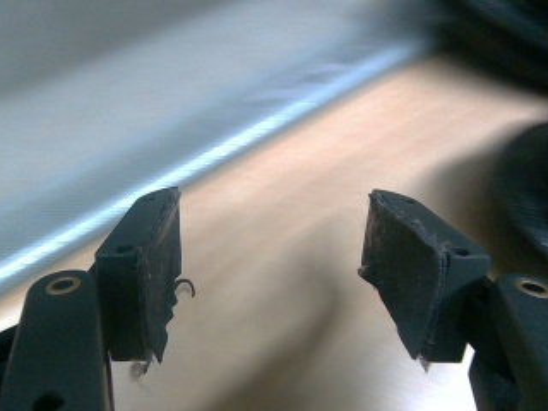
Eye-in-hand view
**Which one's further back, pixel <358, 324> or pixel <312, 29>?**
pixel <312, 29>

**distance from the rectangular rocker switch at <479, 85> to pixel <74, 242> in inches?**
not found

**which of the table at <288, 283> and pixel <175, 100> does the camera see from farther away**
pixel <175, 100>

